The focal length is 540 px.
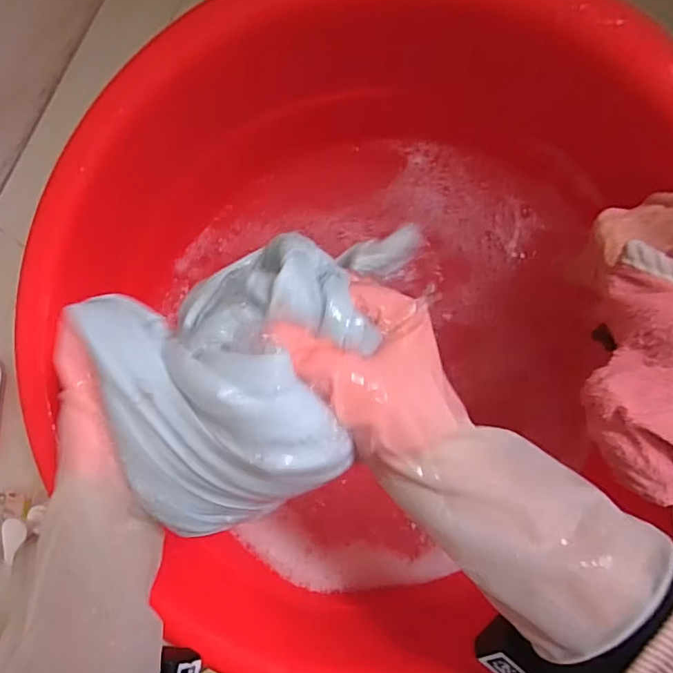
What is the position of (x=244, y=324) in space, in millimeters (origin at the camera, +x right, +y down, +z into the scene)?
(-45, -3, 258)

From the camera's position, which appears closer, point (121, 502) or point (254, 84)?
point (121, 502)

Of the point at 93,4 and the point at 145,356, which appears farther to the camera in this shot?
the point at 93,4

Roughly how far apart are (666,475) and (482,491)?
136 millimetres

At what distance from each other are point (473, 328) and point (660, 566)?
1.008 ft

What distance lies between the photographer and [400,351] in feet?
0.880

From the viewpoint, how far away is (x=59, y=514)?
266 mm

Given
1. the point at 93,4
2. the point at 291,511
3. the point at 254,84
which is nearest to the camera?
the point at 254,84

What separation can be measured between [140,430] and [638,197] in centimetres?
40.3

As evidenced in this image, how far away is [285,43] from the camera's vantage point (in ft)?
1.487

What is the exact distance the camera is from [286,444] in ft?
0.776

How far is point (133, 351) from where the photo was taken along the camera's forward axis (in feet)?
0.864

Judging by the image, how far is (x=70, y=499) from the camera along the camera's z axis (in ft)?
0.874

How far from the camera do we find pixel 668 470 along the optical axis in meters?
0.335

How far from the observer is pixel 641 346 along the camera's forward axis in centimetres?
35.8

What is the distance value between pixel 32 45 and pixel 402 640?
2.226 feet

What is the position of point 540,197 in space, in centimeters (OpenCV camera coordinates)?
(17.2, -11.1, 52.7)

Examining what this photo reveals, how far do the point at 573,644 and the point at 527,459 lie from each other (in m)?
0.096

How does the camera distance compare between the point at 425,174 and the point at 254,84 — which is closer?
the point at 254,84

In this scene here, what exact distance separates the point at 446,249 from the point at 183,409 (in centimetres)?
36.2

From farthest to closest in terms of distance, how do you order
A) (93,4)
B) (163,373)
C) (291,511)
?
1. (93,4)
2. (291,511)
3. (163,373)

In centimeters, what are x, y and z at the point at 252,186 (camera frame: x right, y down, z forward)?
(-8.5, -13.6, 55.5)

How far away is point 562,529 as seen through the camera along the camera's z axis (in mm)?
268
